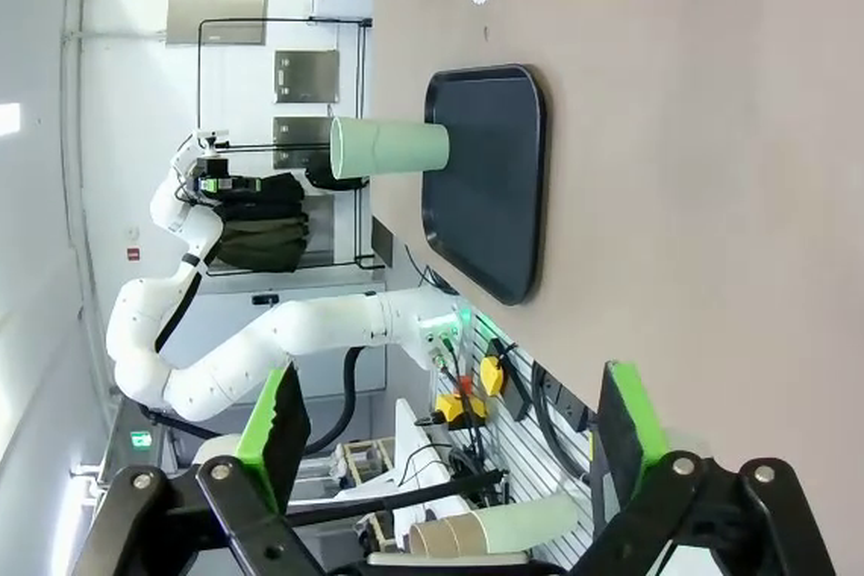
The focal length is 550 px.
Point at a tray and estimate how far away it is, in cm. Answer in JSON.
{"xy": [484, 200], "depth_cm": 67.7}
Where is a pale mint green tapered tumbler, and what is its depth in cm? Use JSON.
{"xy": [369, 147], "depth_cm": 71.8}
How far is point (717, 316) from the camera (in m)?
0.34
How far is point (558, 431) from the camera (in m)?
0.80
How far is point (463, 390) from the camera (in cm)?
104.7
